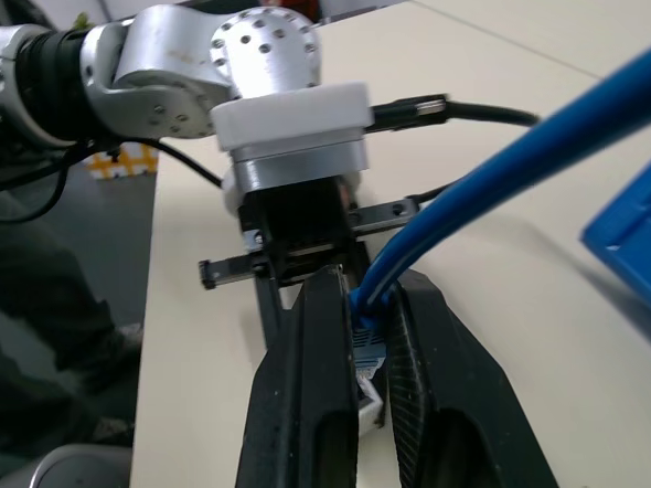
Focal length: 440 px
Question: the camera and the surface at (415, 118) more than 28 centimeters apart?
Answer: no

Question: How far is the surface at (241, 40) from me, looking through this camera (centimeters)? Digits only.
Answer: 19.1

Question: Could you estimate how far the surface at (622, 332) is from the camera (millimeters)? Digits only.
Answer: 191

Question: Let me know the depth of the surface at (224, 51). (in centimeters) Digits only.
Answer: 19.3

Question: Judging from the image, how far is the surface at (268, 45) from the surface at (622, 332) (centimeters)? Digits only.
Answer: 20.1

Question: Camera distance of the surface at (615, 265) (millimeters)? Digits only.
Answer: 183

